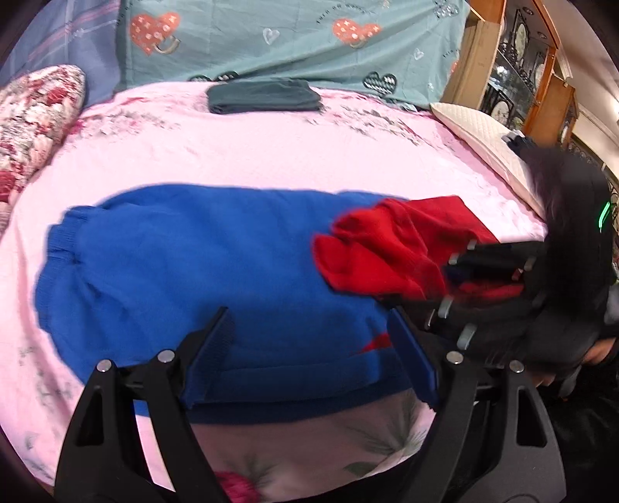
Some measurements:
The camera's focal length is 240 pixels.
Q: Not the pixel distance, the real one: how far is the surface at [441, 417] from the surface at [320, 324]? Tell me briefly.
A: About 9.6 cm, straight-line.
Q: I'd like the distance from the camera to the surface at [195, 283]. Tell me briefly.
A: Estimated at 13.2 cm.
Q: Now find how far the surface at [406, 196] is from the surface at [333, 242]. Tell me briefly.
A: Looks like 18.7 cm.
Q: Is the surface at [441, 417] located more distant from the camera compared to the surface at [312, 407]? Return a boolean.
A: false
